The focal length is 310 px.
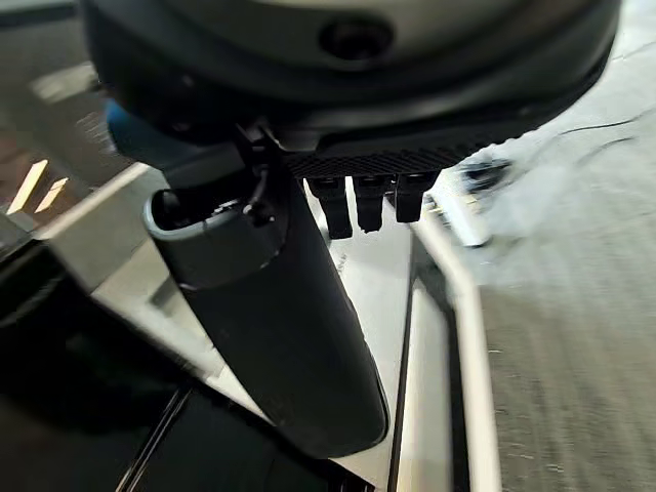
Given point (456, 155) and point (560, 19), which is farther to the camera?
point (456, 155)

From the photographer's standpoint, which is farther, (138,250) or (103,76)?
(138,250)

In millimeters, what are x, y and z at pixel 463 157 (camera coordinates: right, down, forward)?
(30, -22, 68)

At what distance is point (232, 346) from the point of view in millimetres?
80

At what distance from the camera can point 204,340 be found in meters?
0.220

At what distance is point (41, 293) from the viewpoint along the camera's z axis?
17.1cm

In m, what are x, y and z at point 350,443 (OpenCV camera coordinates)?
(0.008, 0.066, 0.109)

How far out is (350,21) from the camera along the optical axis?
0.041 meters

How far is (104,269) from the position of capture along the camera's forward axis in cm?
17.9

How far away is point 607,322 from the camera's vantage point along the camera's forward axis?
0.533 meters

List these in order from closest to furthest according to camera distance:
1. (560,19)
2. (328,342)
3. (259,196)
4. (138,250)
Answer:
1. (560,19)
2. (259,196)
3. (328,342)
4. (138,250)

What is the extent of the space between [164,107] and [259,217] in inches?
0.95

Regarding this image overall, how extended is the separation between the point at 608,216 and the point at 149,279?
88.2 centimetres

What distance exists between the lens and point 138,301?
187 millimetres

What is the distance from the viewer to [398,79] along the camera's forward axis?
0.047 metres

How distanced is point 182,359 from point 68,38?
0.803 ft

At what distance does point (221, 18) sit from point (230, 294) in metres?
0.052

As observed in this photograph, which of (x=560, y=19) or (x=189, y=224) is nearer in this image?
(x=560, y=19)

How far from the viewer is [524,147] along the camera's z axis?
1.071 meters

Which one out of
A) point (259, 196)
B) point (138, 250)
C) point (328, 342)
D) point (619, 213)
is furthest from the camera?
point (619, 213)

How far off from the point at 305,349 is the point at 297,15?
0.233ft

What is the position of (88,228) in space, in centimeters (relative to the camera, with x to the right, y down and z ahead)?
(-13.3, -1.6, 17.3)

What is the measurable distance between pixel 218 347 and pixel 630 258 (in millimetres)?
789
